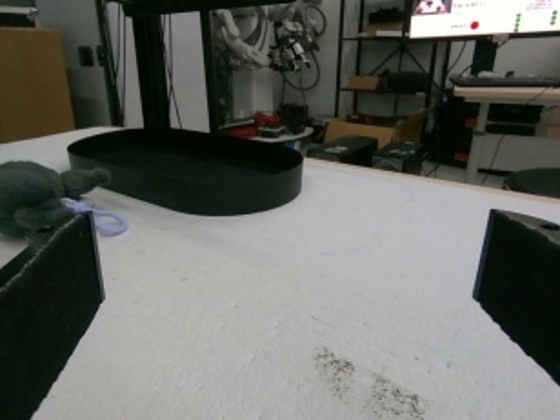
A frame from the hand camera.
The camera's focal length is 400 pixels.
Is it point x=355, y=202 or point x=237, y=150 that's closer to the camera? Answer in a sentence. Point x=355, y=202 is the nearer one.
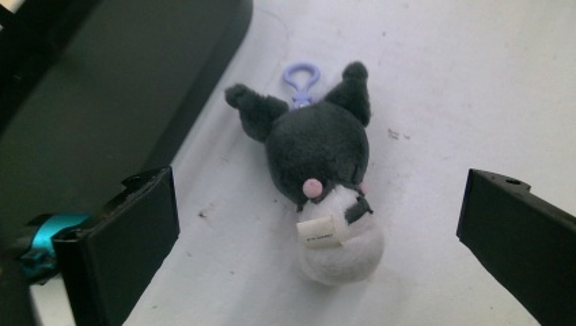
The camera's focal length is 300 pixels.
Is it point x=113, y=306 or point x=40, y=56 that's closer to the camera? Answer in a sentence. Point x=113, y=306 is the nearer one.
